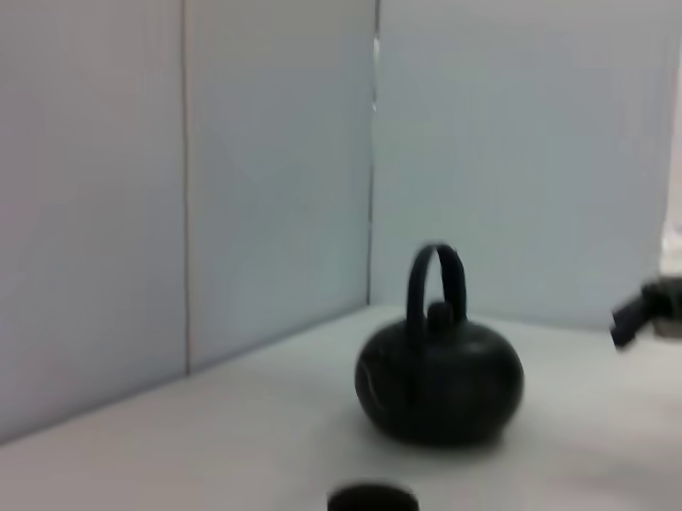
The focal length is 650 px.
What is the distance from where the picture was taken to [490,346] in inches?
19.40

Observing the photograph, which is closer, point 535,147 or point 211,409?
point 211,409

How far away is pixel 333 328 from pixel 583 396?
0.348 meters

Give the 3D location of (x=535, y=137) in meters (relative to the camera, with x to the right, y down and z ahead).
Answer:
(0.268, -0.160, 0.866)

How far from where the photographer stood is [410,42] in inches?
36.83

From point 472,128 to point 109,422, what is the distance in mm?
610

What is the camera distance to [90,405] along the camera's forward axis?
57.1 cm

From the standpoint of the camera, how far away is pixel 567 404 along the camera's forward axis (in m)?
0.592

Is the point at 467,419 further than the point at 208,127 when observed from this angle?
No

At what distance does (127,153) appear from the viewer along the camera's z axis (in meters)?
0.579

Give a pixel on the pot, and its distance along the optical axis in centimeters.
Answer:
(440, 381), 46.9 centimeters

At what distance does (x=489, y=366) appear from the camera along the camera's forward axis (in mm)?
481

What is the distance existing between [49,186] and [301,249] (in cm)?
36.4

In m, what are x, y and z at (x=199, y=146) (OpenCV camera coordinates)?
(-0.134, -0.113, 0.654)

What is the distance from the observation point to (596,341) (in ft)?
2.643

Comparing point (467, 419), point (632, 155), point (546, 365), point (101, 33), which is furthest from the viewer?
point (632, 155)

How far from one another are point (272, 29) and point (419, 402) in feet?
1.548

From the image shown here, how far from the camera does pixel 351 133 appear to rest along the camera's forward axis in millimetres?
914
